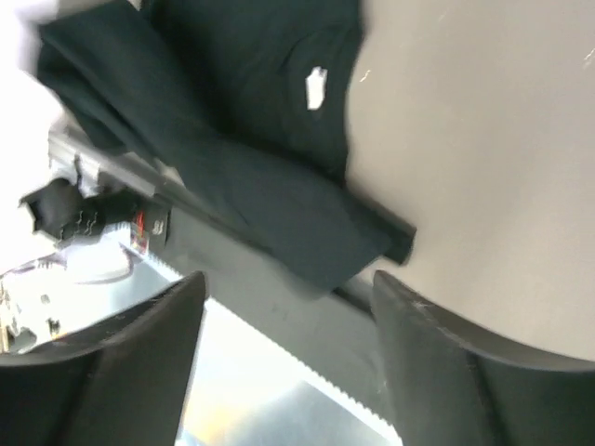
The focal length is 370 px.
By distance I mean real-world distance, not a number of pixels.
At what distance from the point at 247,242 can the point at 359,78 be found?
24.4 centimetres

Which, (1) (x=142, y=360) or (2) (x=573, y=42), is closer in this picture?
(1) (x=142, y=360)

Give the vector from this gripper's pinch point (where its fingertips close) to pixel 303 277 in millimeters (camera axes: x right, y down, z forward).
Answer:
(11, 37, 258)

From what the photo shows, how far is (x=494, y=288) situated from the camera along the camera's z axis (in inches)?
12.60

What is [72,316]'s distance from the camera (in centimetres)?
87.8

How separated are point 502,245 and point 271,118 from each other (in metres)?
0.265

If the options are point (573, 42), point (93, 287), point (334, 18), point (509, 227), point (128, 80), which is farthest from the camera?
point (93, 287)

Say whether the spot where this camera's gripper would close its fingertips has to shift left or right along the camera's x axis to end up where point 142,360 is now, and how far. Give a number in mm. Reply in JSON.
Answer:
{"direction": "left", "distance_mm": 33}

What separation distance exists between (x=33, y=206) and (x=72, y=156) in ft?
0.829

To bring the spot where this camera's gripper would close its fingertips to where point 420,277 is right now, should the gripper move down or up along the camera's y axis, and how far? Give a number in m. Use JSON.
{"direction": "down", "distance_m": 0.030}

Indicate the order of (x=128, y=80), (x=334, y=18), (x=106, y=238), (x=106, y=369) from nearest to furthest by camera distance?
1. (x=106, y=369)
2. (x=334, y=18)
3. (x=128, y=80)
4. (x=106, y=238)

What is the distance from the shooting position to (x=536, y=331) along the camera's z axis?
308mm

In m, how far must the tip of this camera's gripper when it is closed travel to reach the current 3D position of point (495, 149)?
0.237

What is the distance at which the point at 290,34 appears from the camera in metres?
0.368

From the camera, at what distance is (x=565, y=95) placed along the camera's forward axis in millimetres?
263

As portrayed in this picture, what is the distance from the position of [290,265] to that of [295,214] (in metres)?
0.061

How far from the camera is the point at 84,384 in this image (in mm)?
62

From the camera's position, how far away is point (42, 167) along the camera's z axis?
2.527 ft

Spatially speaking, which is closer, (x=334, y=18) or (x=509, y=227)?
(x=509, y=227)

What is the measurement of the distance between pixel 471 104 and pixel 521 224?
0.107 metres

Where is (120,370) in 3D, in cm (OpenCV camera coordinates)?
(-3.7, 3.0, 7.5)

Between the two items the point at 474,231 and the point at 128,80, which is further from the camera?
the point at 128,80

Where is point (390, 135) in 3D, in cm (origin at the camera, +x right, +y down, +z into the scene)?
(8.8, -8.6, 34.3)

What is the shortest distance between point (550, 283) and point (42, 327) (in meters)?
1.196

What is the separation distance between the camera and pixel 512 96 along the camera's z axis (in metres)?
0.282

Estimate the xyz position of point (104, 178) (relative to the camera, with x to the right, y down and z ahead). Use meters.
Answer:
(-0.348, -0.085, 0.652)

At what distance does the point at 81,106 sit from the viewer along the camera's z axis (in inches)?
17.74
